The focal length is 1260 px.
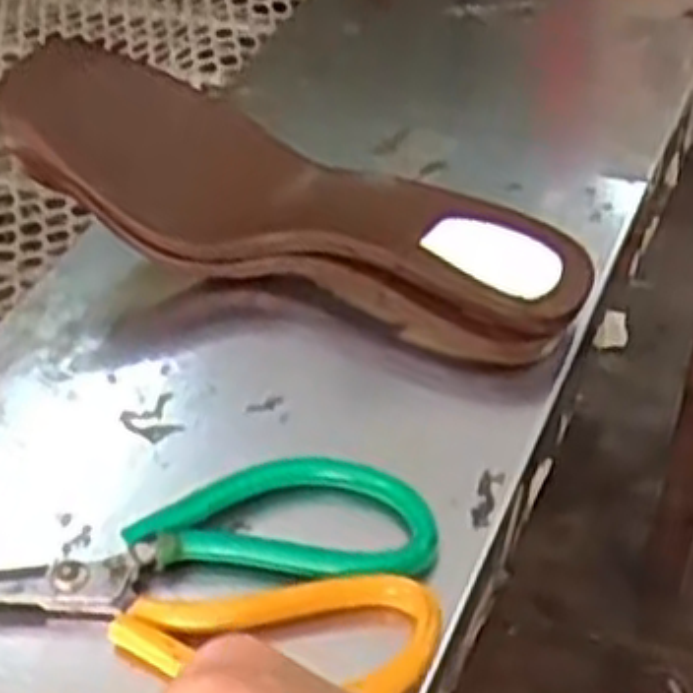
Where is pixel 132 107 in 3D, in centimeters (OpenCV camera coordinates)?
(-9.2, -10.3, 54.4)

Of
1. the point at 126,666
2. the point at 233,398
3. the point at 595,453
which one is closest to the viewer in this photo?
the point at 126,666

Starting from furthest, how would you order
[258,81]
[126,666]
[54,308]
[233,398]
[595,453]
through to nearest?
[595,453] > [258,81] > [54,308] > [233,398] > [126,666]

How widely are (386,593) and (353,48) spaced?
0.386m

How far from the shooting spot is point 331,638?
40.9 centimetres

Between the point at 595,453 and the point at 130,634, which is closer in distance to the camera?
the point at 130,634

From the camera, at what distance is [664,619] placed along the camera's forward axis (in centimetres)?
129.2

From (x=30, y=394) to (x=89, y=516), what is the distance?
0.247 feet

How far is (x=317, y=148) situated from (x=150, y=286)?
0.449 feet

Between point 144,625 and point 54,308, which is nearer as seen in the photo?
point 144,625

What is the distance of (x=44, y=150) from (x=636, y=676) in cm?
90.8

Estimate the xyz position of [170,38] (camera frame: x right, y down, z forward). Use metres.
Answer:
(-0.104, -0.182, 0.749)

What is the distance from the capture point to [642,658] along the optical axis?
48.78 inches

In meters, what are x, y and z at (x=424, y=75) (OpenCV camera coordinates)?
(0.041, -0.145, 0.682)

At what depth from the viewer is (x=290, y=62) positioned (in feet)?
2.312

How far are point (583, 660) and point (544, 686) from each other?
50 millimetres

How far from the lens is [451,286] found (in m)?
0.494

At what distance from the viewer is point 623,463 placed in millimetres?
1428

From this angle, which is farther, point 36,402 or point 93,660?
point 36,402

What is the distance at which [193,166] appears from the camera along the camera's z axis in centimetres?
54.6

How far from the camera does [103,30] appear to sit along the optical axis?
2.510 ft

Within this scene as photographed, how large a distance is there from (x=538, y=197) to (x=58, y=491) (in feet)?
0.866

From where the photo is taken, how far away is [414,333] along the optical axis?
0.517 metres
